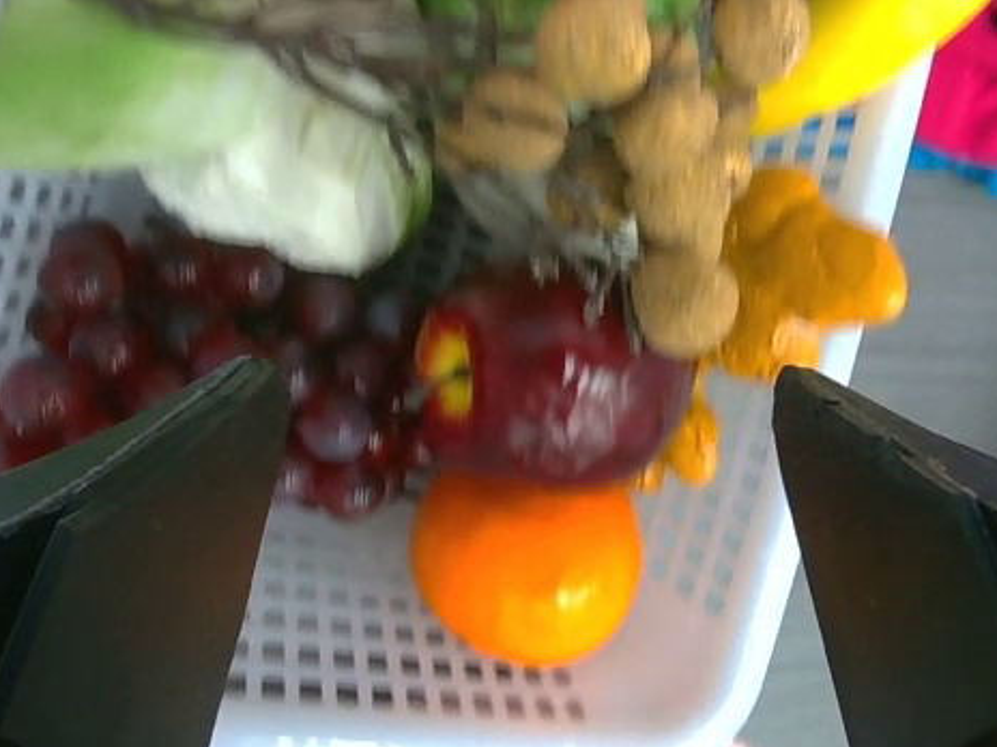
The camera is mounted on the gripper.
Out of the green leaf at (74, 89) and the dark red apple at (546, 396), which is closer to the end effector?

The dark red apple, it's closer.

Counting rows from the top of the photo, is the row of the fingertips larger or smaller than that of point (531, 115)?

The row number is larger for the fingertips.

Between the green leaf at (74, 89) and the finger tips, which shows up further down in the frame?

In the frame, the finger tips appear further down.

